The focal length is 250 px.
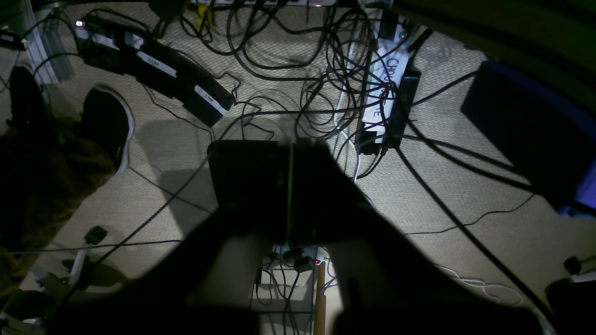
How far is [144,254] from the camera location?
122.7 centimetres

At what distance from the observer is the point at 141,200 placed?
1008 mm

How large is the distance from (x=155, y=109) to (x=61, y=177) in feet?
0.97

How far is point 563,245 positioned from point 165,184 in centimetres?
159.6

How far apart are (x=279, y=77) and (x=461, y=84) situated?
49.5 centimetres

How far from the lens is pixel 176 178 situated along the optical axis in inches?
36.39

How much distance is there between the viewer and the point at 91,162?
0.71 meters

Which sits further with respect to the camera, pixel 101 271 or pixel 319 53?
pixel 101 271

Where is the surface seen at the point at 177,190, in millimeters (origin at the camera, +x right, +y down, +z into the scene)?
(-480, 80, 963)

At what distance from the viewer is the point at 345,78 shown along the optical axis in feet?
2.19

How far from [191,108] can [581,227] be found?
146.0 cm

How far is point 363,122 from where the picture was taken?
0.73 meters

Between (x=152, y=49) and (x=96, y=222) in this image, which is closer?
(x=152, y=49)

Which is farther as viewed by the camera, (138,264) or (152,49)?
(138,264)

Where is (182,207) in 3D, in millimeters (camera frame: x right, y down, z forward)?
(-481, 149, 1004)

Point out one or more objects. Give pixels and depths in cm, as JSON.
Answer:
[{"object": "shoe", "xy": [110, 121], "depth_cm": 75.9}]

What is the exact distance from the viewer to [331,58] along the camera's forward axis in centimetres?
64.3

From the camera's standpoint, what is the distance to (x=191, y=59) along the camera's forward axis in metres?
0.68
